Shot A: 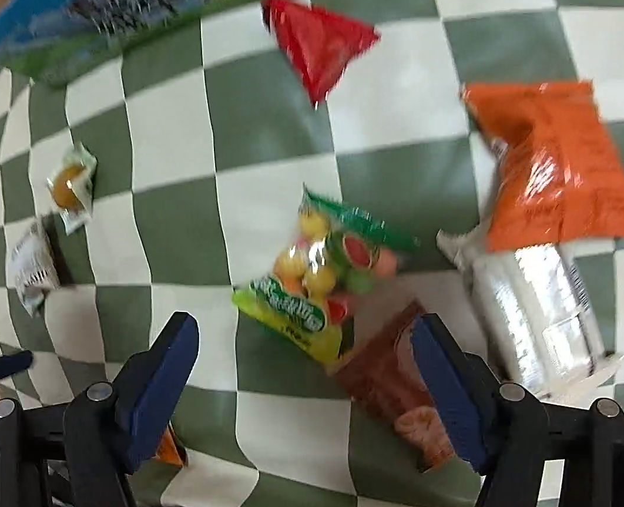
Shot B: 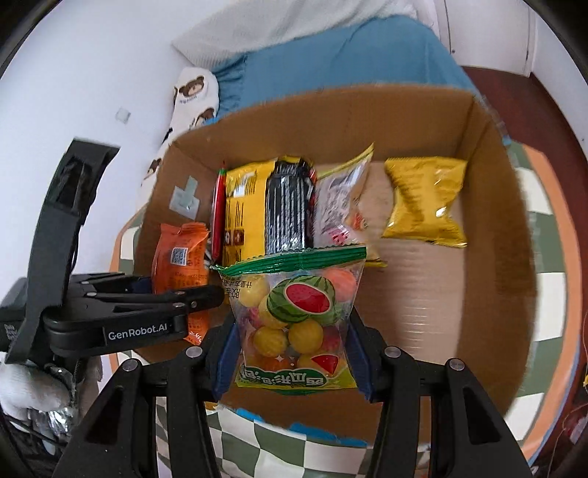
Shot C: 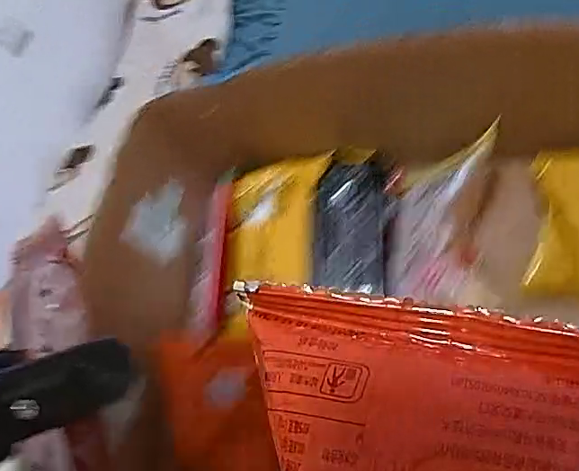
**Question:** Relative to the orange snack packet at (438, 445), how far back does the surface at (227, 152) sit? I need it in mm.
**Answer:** Approximately 335 millimetres.

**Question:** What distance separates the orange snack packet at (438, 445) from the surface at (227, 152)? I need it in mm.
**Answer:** About 356 millimetres, straight-line.

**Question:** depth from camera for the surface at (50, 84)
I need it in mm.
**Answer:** It's about 1365 millimetres away.

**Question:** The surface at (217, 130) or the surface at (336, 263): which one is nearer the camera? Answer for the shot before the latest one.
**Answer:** The surface at (336, 263), I think.

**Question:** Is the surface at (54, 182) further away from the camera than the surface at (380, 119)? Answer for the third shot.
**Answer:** yes

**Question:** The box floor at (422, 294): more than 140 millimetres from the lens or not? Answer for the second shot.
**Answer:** yes

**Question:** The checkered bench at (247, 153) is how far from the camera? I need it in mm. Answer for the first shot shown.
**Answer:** Around 233 millimetres.

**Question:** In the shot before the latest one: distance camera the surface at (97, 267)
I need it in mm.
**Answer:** I'd estimate 801 millimetres.

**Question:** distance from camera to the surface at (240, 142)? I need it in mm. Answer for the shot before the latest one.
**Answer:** 248 millimetres.

